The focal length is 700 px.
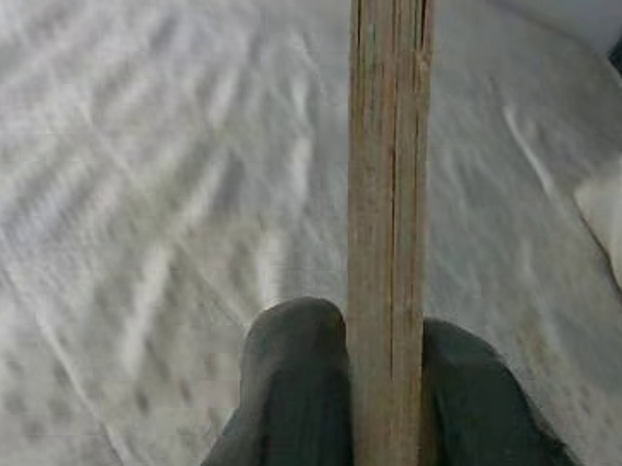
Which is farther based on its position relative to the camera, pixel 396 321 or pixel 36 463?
pixel 36 463

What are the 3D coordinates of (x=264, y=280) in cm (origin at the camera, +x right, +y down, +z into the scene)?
(-2.6, 2.8, 39.8)

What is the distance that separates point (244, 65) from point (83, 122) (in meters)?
0.205

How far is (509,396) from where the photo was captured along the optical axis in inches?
2.71

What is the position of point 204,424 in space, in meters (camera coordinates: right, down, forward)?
(-0.046, 0.084, 0.299)

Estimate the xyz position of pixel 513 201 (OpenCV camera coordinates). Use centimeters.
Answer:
(19.0, -2.9, 65.4)

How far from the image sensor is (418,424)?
0.236 ft

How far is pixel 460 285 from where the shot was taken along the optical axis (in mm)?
489

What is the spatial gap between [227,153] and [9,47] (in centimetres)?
15.7

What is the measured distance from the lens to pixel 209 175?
1.504 ft

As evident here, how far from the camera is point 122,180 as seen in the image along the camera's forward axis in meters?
0.413

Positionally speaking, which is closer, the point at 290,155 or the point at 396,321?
the point at 396,321

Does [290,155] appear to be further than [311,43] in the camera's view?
No

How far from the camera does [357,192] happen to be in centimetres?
7.5

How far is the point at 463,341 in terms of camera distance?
0.078 metres

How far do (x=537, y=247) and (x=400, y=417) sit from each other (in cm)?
55.8

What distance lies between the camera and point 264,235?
1.417 feet

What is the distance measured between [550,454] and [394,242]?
0.026 metres

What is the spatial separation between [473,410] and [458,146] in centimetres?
65.3

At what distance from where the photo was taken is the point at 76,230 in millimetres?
362

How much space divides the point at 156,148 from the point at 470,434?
415 mm

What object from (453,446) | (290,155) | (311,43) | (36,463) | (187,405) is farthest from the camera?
(311,43)

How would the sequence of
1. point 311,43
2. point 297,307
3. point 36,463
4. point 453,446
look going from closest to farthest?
point 453,446 < point 297,307 < point 36,463 < point 311,43
